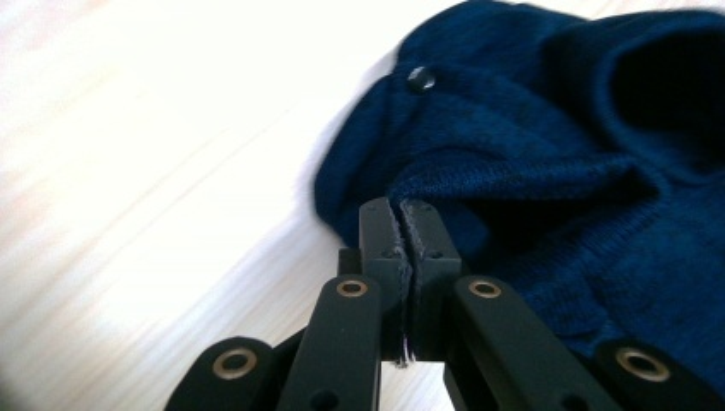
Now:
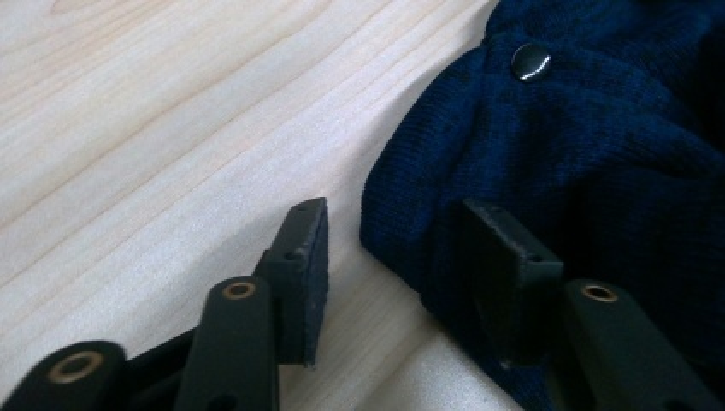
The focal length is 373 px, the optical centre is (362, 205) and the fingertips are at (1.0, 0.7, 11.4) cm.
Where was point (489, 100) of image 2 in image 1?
[392, 113]
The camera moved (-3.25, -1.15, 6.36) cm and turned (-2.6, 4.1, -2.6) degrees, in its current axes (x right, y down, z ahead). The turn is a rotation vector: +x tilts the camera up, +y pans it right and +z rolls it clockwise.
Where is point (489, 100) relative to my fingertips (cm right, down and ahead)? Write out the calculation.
Same point in image 1: (392, 113)
Lens distortion: small
With the camera's turn undone = (392, 113) rotated by (2.6, -4.1, 2.6) degrees = (370, 96)
Shift in x = 370 - 489 = -119 px
Pixels from centre = 370 - 362 = 8 px
Depth = (focal length * move right - pixels from centre * move ahead) / shift = (373 * (-3.25) - 8 * 6.36) / (-119) = (-1212.25 - 50.88) / (-119) = -1263.13 / (-119) = 10.6 cm
Right of the camera = (x - centre x) * depth / focal length = (489 - 362) * 10.6 / 373 = 3.6 cm
Down from the camera = (y - centre y) * depth / focal length = (100 - 205) * 10.6 / 373 = -3.0 cm
Offset = (right, down, depth) - fingertips = (3.6, -3.0, 10.6) - (1.0, 0.7, 11.4) = (2.6, -3.7, -0.8) cm
Would closing now pinch that exact spot? no
